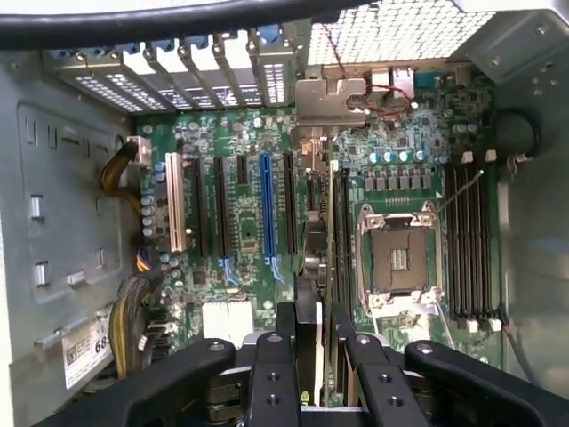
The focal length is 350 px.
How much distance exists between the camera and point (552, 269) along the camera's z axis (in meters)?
0.253

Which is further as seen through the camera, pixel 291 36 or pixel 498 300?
pixel 498 300

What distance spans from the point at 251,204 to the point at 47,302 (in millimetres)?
169

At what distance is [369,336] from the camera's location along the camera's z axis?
0.372 ft

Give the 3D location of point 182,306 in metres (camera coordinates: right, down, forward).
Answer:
(-0.092, 0.081, 0.318)

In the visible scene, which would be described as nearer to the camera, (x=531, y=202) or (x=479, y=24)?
(x=479, y=24)

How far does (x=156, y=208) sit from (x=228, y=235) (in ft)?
0.232

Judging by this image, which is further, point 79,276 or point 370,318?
point 370,318

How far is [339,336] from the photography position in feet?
0.383

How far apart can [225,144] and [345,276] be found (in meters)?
0.160

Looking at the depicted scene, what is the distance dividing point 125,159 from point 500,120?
1.010 feet

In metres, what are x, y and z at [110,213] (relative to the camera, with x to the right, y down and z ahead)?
(-0.139, -0.004, 0.279)

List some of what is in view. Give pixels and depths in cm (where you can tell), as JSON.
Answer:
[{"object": "empty CPU socket", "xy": [397, 260], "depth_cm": 31.4}, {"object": "gpu", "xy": [313, 258]}]

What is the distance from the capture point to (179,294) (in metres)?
0.318

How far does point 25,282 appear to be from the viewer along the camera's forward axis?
186 mm

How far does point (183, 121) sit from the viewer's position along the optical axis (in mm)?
315

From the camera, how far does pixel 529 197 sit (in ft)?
0.903

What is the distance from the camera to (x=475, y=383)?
87mm
